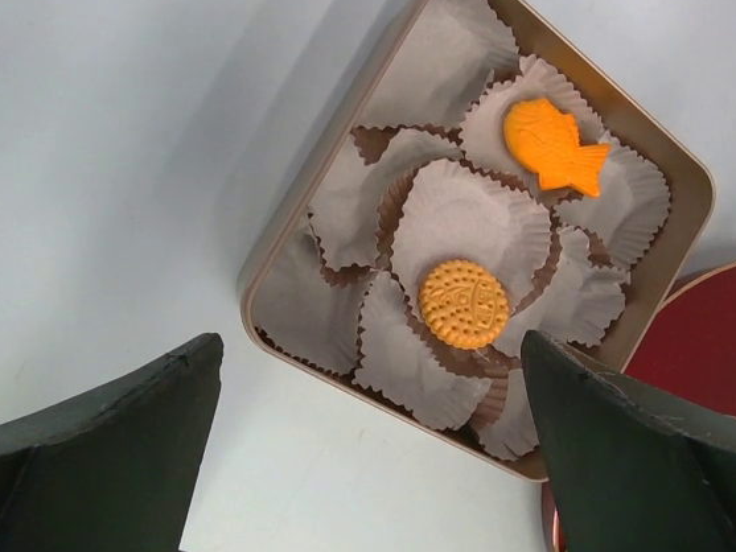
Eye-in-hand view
Query: Depth estimate for pixel 201,353, please. Reply in plain English.
Result: The depth of pixel 201,353 is 133mm.
Query: I need to know which of pixel 451,460 and pixel 32,173 is farther from the camera. Reply in plain English.
Result: Measured from the camera, the farther of pixel 451,460 and pixel 32,173 is pixel 451,460.
Query: Please tell me the depth of pixel 535,217 as seen from the camera. Reply in plain English.
Result: Pixel 535,217 has a depth from the camera of 272mm.
Query: Pixel 70,551 — depth? Reply in plain English.
Result: From where the picture was taken, pixel 70,551 is about 77mm away.
Query: how far away is pixel 70,551 from pixel 32,173
Reply in plain English.
Result: Measured in 3D, the distance from pixel 32,173 to pixel 70,551 is 202mm.
Query: How long would a straight line from pixel 451,460 to pixel 201,353 be? Reply in plain English.
Result: Pixel 201,353 lies at a distance from pixel 451,460 of about 215mm.
